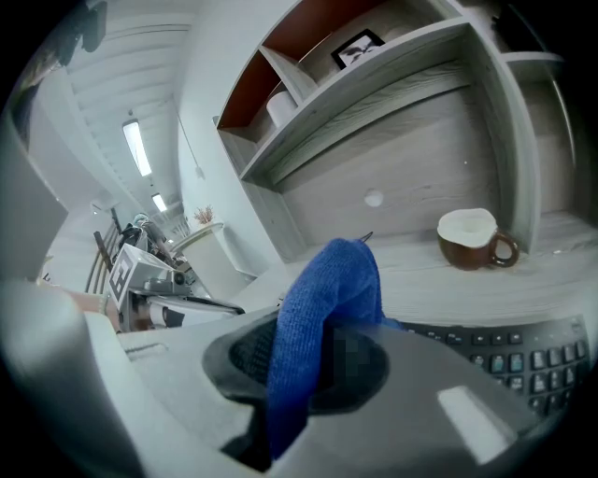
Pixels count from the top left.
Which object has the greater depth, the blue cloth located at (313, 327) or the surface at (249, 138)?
the surface at (249, 138)
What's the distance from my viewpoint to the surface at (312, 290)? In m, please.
0.081 meters
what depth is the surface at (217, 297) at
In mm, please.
989 millimeters
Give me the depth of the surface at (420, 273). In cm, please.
19.2 centimeters
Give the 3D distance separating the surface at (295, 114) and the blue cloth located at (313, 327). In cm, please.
31.5 centimeters
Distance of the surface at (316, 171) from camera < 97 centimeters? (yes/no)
yes
